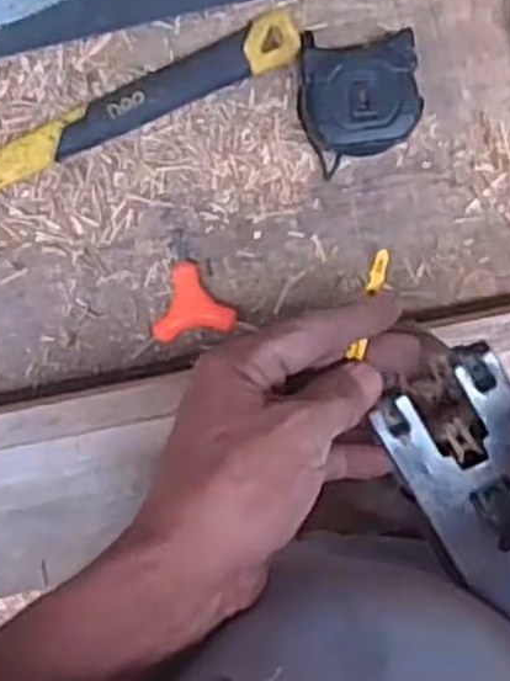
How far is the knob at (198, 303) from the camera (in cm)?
65.1
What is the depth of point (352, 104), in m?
0.623
